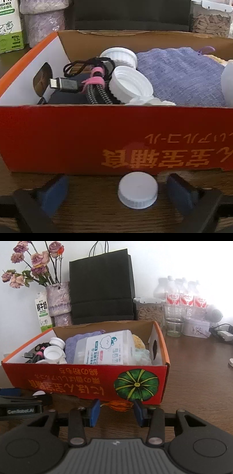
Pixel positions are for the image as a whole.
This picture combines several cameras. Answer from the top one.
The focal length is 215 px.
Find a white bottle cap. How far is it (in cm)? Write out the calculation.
Pixel: (138, 193)
Endpoints: (117, 190), (158, 190)
Apparent size = 158 - 117 = 41 px
True size ≈ 3.0 cm
Distance from the camera = focal length * true size / apparent size = 215 * 3.0 / 41 = 15.7 cm
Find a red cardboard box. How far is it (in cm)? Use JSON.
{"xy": [148, 146], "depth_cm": 14.7}
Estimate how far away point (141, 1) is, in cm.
40.6
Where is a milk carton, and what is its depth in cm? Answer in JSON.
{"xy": [6, 11], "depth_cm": 42.6}
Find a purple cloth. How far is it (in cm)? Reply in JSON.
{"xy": [180, 77], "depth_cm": 21.3}
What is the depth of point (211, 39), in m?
0.312
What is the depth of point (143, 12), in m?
0.420
